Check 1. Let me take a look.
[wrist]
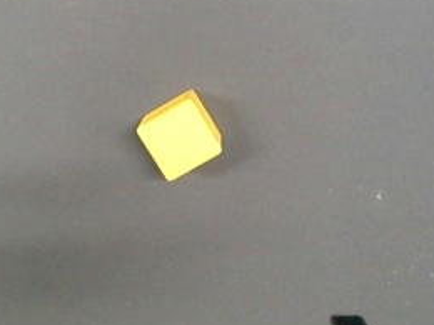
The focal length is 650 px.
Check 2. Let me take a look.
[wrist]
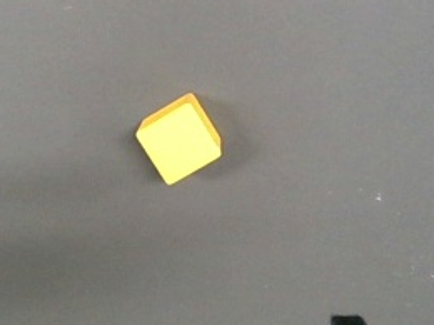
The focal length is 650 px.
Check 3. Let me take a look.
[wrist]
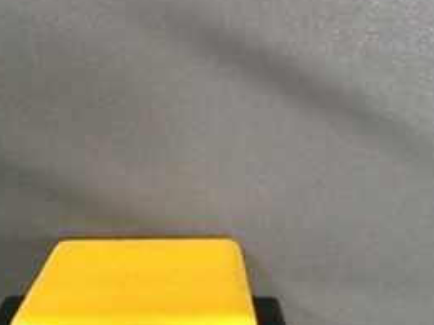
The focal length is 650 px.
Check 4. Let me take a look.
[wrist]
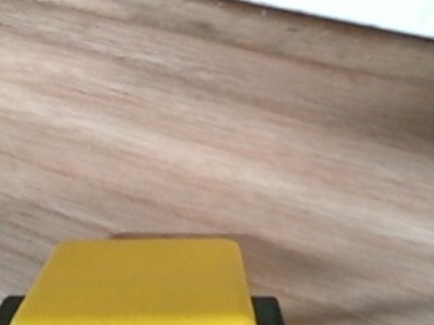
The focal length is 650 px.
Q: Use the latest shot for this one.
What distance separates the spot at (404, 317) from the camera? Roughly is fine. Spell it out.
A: One hundred eighty-five millimetres
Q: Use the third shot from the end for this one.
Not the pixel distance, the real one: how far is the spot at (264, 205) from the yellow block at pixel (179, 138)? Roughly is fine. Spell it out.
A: One hundred ten millimetres
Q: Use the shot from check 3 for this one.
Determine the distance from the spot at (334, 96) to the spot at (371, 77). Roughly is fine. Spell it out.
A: Eleven millimetres
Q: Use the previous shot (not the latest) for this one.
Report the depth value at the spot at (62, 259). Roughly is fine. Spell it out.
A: One hundred sixty-two millimetres
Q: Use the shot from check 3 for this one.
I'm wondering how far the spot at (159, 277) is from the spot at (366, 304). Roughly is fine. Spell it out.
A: Sixty-seven millimetres
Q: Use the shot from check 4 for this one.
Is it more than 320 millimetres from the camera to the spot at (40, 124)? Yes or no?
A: No
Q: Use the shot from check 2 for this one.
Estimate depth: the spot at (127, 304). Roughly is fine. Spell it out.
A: Five hundred ninety-nine millimetres
